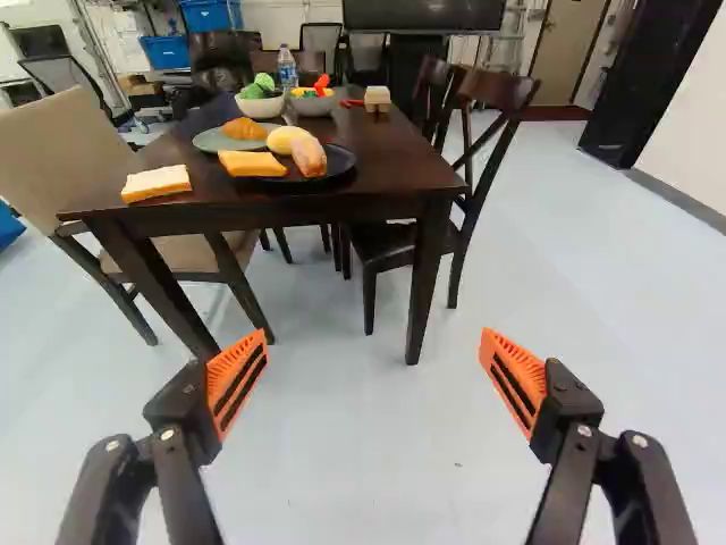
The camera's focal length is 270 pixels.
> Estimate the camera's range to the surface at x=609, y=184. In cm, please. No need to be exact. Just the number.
225
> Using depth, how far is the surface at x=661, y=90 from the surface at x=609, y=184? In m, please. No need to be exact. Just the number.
0.79
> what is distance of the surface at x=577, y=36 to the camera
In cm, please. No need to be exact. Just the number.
369
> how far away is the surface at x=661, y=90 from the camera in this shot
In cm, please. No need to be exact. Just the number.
204
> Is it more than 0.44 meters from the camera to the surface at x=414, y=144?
Yes.
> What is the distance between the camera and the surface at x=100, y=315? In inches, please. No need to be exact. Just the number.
47
